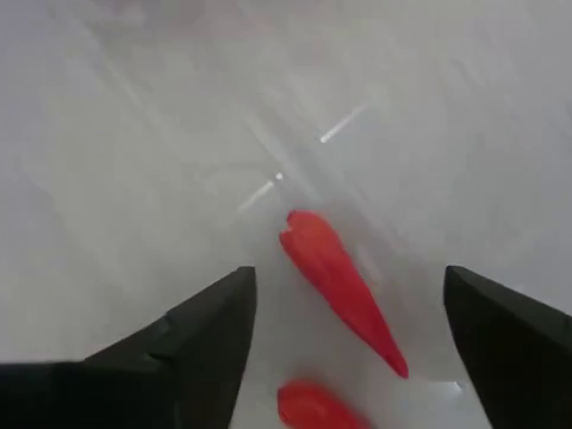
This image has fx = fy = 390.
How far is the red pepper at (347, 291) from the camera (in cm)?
11.7
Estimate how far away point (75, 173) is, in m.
0.120
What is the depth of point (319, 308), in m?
0.120
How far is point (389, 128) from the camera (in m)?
0.125
